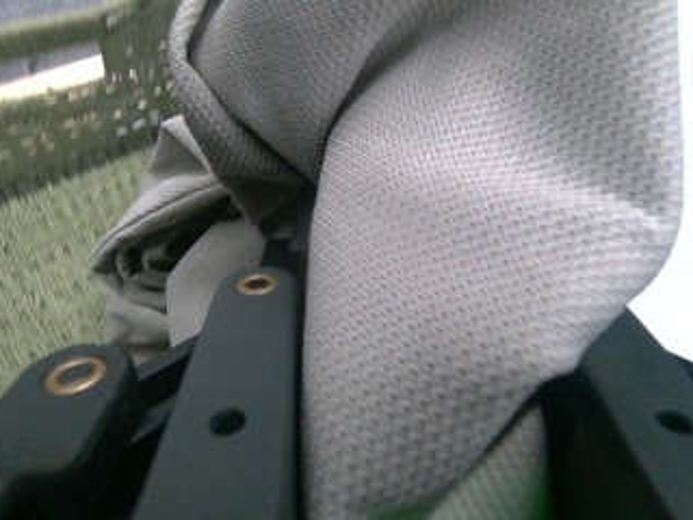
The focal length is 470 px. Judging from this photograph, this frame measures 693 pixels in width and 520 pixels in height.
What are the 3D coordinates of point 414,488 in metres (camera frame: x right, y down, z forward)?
(0.009, 0.030, 0.061)

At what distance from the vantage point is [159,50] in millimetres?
305

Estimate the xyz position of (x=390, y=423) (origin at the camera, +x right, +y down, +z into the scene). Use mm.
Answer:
(6, 21, 61)

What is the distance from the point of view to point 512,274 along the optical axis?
0.06 meters

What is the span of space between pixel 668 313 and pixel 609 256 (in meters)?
0.35

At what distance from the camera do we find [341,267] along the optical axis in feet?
0.23

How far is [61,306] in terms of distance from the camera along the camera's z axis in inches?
10.95

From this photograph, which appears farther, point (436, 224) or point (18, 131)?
point (18, 131)

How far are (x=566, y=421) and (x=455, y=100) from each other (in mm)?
50

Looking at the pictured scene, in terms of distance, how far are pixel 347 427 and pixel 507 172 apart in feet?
0.14

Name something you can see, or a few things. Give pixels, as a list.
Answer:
- beige mesh-weave cloth [481, 217]

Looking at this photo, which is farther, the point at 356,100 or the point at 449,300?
the point at 356,100

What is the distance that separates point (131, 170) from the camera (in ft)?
1.08

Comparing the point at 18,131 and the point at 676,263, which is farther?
the point at 676,263

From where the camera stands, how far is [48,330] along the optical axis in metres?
0.27

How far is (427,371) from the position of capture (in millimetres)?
61

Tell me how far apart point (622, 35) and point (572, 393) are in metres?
0.05

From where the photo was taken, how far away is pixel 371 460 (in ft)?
0.20
